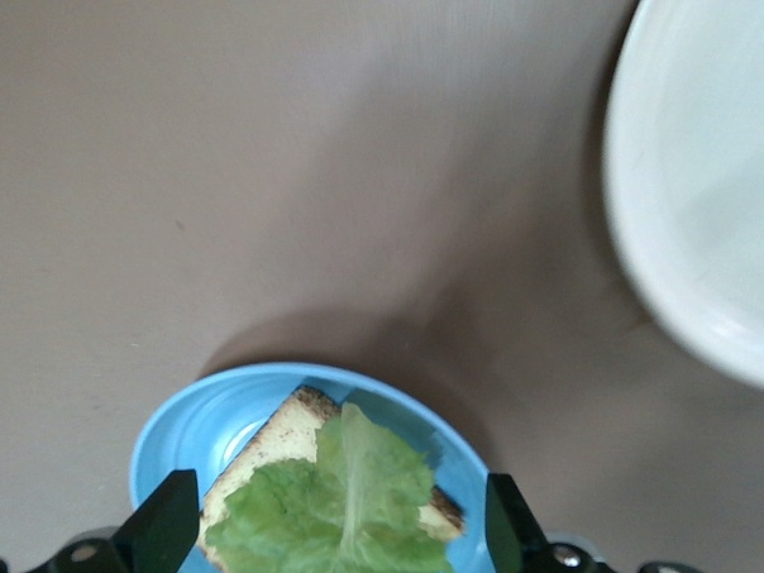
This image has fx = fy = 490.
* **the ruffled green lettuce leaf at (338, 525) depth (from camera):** 22cm
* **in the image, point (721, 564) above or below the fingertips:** below
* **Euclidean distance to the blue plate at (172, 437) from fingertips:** 13cm
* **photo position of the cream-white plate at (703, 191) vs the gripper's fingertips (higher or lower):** higher
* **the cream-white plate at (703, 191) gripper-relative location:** right 13cm, then up 10cm, then forward 2cm
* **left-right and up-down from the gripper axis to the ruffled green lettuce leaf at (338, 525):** left 1cm, then down 5cm
